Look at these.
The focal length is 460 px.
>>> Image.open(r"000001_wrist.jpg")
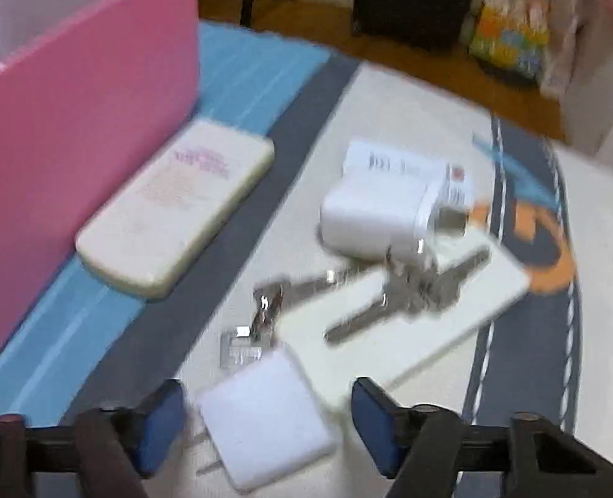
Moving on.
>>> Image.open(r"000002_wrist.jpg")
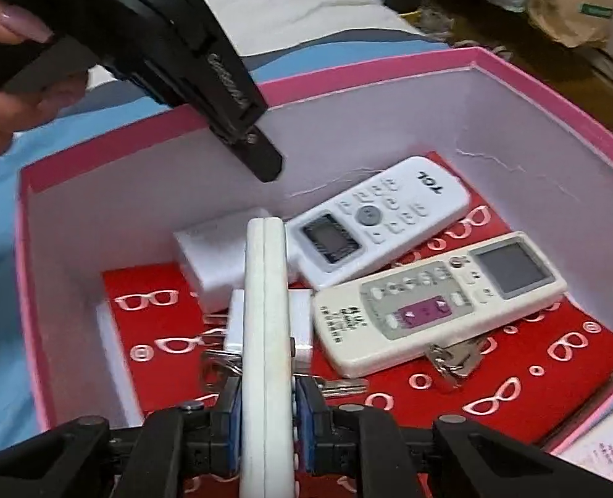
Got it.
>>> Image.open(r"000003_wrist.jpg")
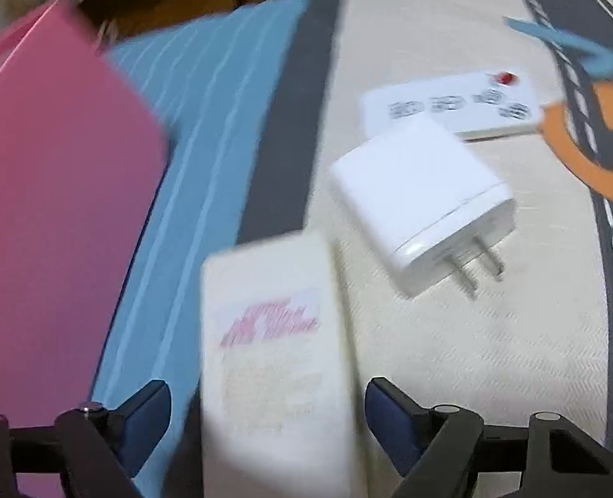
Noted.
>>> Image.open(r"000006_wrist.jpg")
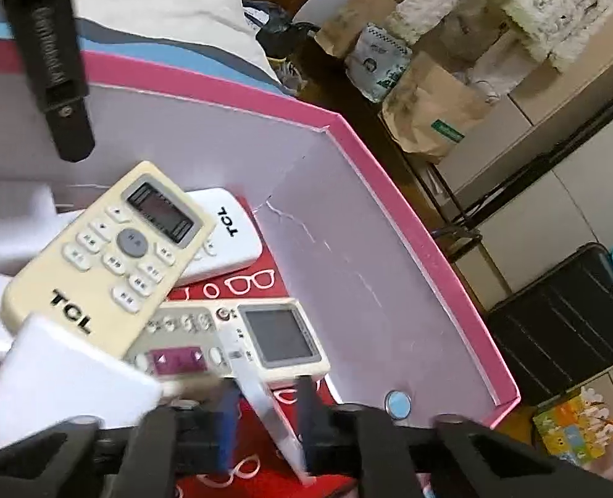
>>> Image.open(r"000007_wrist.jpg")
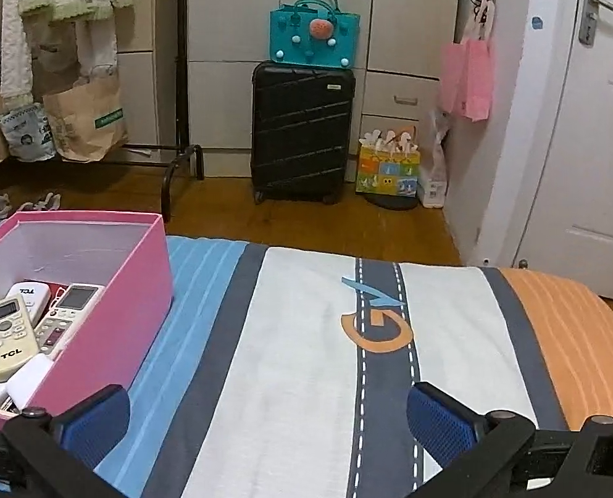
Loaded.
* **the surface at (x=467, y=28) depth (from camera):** 1.505 m
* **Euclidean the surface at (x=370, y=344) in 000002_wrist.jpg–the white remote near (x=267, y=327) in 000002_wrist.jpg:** 0.102 m
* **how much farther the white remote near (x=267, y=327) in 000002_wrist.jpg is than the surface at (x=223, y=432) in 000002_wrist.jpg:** 0.048 m
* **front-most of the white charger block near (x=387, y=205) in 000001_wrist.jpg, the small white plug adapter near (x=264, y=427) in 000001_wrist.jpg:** the small white plug adapter
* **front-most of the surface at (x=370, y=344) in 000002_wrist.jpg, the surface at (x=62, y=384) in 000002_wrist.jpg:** the surface at (x=62, y=384) in 000002_wrist.jpg
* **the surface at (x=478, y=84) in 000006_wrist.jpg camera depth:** 1.427 m
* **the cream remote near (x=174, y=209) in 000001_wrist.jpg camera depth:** 0.223 m
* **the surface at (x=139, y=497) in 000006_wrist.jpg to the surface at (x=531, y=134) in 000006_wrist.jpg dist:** 1.720 m
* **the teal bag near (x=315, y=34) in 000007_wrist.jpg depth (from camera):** 1.461 m
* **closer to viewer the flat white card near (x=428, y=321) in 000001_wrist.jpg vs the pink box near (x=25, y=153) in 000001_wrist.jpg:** the pink box
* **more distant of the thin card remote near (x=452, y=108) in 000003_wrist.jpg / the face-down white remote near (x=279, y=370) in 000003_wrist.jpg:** the thin card remote
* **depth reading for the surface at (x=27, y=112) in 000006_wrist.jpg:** 0.171 m
